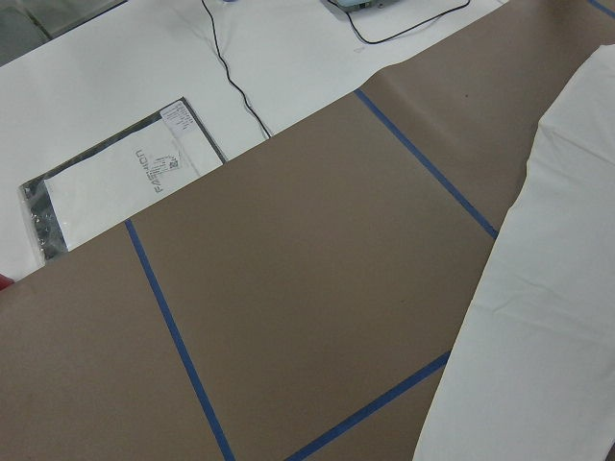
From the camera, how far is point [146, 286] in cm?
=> Maybe 59.8 cm.
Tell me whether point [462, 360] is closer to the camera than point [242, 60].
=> Yes
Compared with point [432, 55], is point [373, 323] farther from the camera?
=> No
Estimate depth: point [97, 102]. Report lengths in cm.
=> About 93.7 cm.
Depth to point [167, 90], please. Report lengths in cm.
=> About 91.9 cm.
